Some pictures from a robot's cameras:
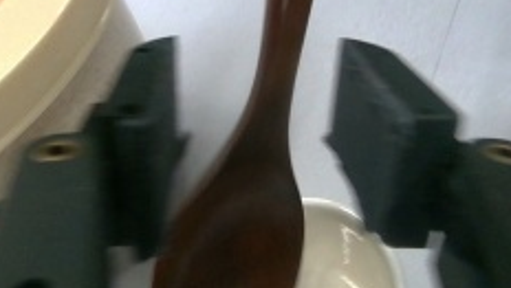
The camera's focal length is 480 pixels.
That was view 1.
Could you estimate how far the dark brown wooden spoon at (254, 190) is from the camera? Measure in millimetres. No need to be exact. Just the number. 128
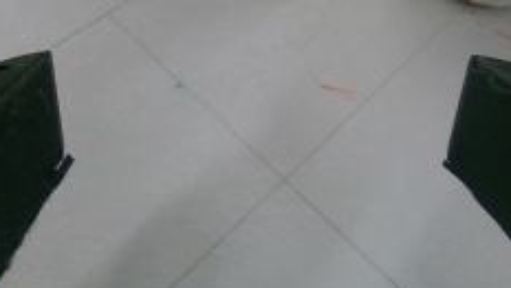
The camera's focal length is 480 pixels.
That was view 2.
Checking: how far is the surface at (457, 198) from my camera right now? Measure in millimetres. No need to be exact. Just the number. 163
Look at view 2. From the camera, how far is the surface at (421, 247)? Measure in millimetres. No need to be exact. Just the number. 154
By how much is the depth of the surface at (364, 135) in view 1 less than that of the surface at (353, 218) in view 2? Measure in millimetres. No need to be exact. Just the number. 57
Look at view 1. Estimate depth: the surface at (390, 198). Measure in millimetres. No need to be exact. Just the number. 89
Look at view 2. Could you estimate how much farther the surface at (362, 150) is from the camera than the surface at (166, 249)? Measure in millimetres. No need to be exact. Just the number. 25
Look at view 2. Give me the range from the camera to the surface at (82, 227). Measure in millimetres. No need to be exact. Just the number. 141
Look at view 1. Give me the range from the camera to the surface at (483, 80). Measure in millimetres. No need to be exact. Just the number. 274
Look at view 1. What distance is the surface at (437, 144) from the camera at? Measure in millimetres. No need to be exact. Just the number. 84
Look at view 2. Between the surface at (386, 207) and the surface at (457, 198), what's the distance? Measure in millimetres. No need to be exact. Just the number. 25
